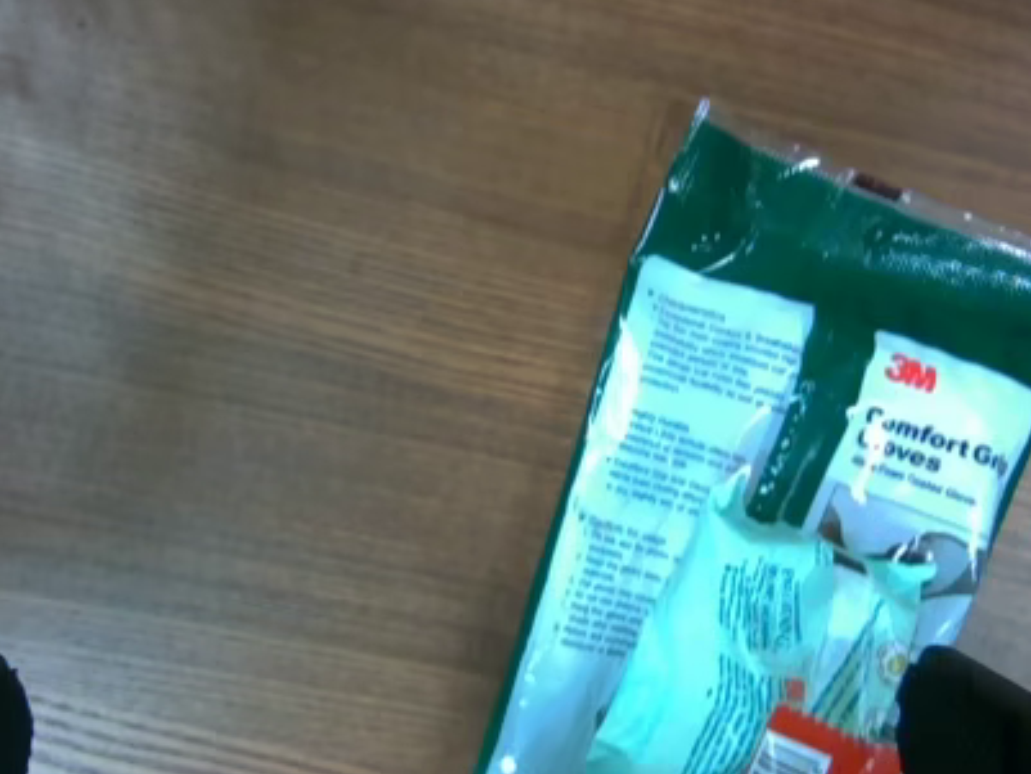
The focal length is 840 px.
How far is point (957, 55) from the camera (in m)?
0.255
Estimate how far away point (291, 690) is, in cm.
25.0
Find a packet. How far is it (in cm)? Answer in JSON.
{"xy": [826, 381], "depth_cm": 24.1}
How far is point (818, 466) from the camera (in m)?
0.242
